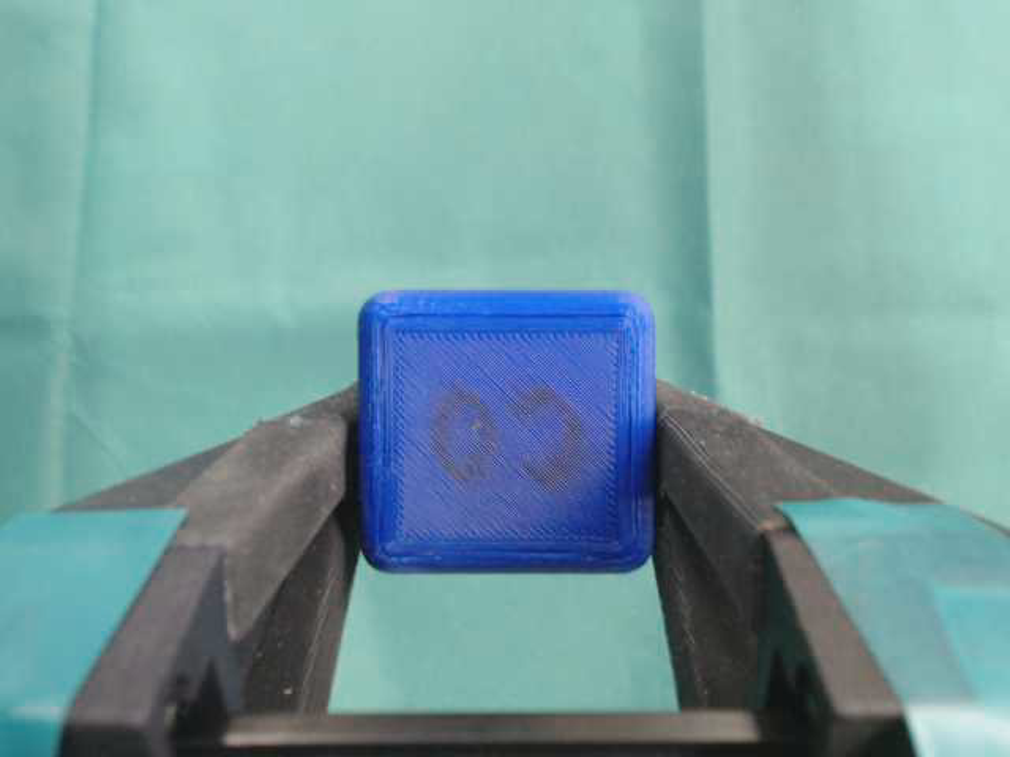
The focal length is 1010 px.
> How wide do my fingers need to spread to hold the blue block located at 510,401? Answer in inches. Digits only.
1.6
